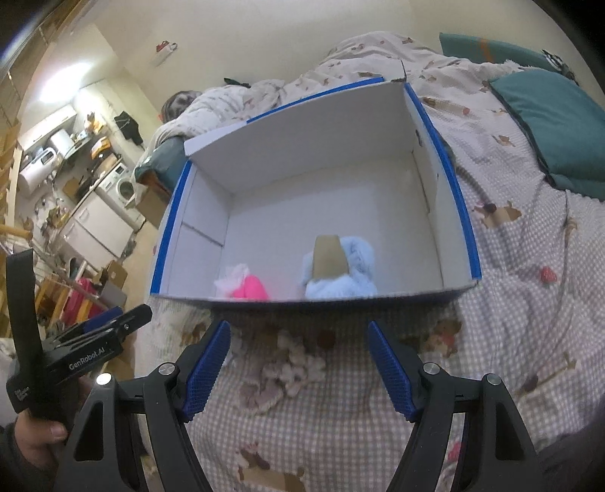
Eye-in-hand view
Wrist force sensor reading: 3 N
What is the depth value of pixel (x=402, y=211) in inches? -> Close to 10.5 in.
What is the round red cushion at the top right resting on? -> The cushion is teal and not round; it's on the bed.
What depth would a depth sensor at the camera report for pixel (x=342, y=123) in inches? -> It's about 10.2 in away.
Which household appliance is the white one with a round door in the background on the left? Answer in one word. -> Washer
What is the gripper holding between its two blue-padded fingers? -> Nothing; the fingers are open.
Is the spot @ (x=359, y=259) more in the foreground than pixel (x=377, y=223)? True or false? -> True
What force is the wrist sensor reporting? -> 3 N
